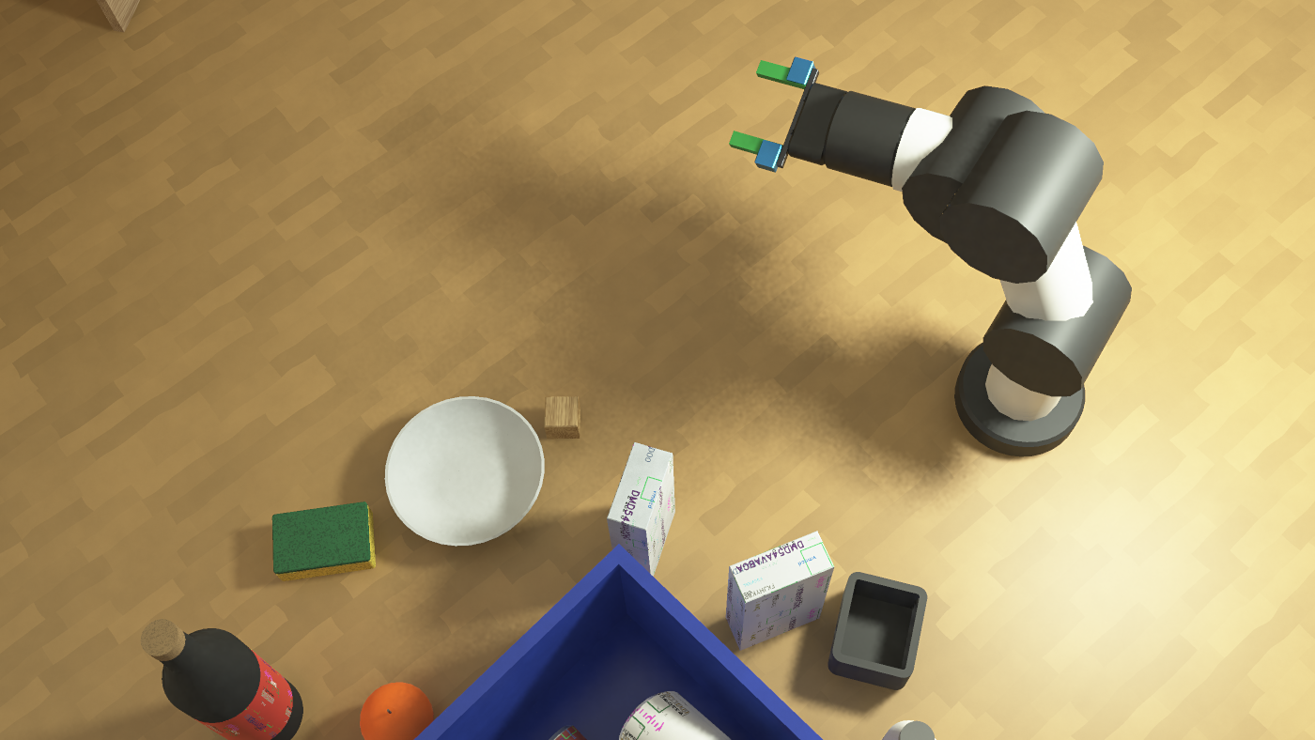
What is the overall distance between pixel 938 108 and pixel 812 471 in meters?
0.496

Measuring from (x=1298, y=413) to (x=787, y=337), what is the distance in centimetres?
55.1

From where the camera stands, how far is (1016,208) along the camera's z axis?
1153 millimetres

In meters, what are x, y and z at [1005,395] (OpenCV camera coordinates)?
(0.357, 0.026, 1.434)

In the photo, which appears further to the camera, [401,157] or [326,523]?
[401,157]

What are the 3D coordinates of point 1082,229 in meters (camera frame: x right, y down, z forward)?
(0.486, -0.161, 1.599)

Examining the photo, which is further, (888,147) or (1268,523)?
(1268,523)

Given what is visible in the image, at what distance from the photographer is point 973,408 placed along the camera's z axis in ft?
4.824

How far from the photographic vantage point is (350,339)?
156.4 centimetres

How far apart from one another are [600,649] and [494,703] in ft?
0.538

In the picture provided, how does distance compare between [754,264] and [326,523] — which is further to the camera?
[754,264]

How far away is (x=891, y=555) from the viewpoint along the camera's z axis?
144.0 centimetres

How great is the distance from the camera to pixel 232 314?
5.189 feet

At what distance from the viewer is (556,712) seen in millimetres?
1378

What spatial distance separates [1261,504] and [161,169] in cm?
129.6

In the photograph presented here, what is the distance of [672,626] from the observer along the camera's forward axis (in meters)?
1.283

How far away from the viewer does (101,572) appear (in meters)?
1.455
